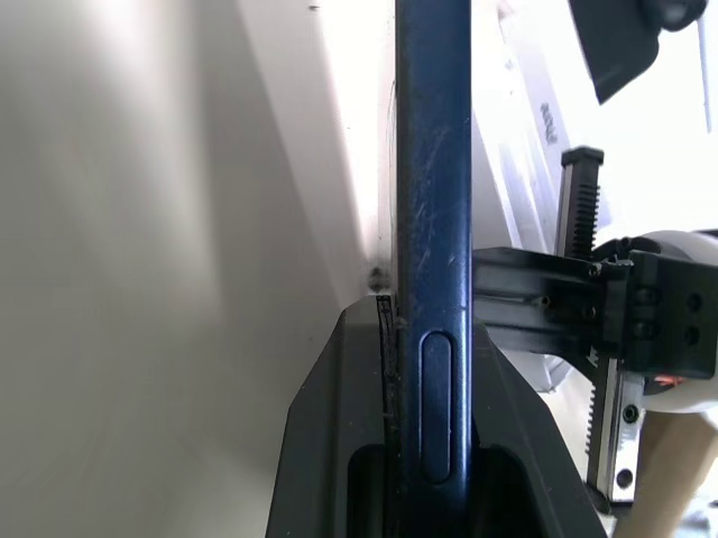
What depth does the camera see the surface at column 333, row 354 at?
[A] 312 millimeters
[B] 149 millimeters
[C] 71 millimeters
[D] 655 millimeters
C
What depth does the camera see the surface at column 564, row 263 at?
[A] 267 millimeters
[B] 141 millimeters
B
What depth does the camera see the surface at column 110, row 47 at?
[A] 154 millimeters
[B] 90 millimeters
B
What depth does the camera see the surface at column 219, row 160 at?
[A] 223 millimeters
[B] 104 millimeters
B
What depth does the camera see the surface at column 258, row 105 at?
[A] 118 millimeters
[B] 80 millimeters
A
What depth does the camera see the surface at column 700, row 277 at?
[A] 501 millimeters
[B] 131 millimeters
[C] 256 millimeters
B
